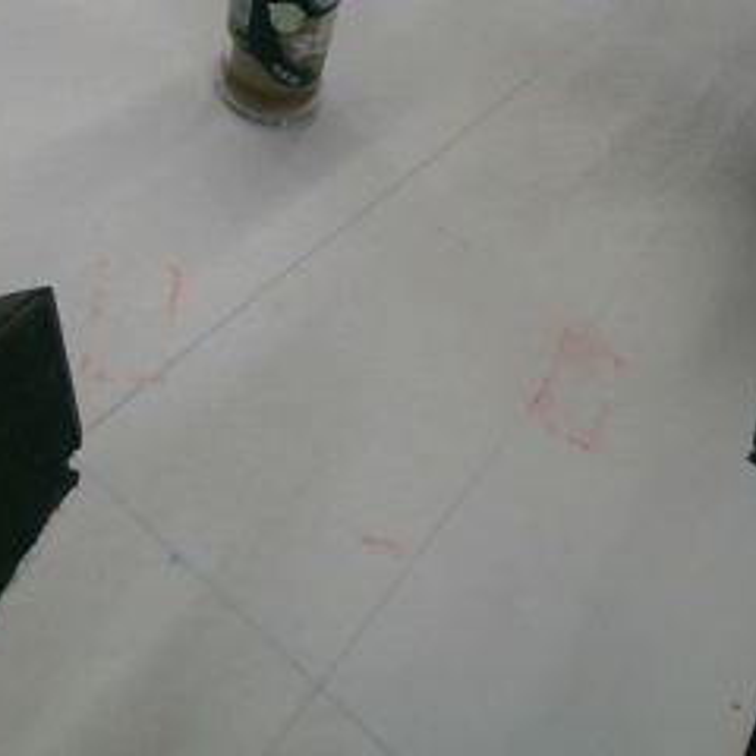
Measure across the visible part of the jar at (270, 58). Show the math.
True span ≈ 3.6 cm
Edge pixels: (224, 52), (324, 66)
Apparent span = √((324 - 224)² + (66 - 52)²) = 101 px
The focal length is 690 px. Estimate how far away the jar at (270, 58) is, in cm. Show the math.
Depth = focal length × true span / apparent span = 690 × 3.6 / 101 = 24.6 cm
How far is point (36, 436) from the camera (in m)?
0.077
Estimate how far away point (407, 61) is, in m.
0.306
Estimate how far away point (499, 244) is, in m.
0.267
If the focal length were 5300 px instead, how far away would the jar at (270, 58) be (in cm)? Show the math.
Depth = focal length × true span / apparent span = 5300 × 3.6 / 101 = 188.9 cm
